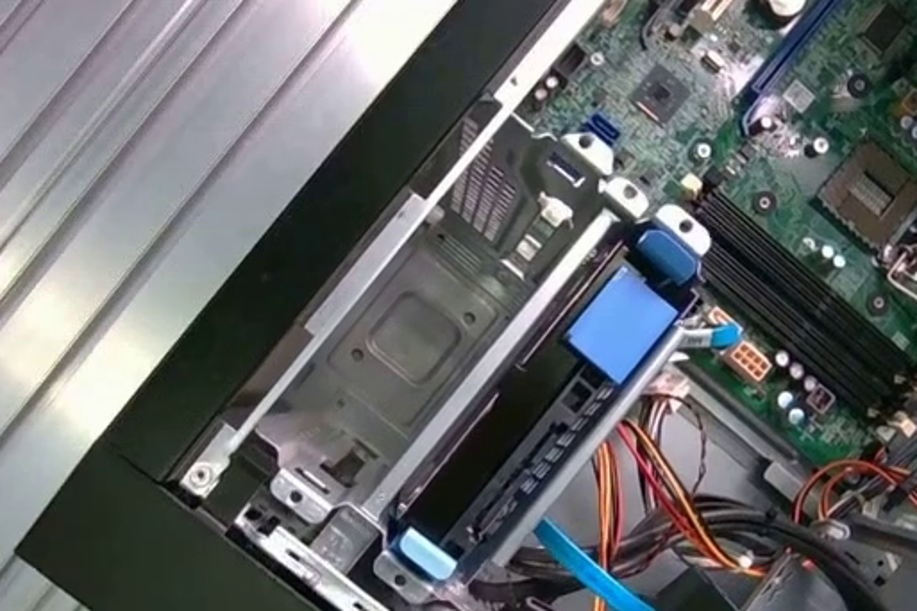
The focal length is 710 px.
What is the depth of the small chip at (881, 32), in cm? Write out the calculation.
True span ≈ 2.2 cm
Edges: (871, 47), (897, 11)
Span in pixels = √((897 - 871)² + (47 - 11)²) = 44 px
Depth = focal length · true span / span in pixels = 710 · 2.2 / 44 = 35.5 cm
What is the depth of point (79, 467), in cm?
17.1
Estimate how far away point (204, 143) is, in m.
0.343
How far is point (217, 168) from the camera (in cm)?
34.3
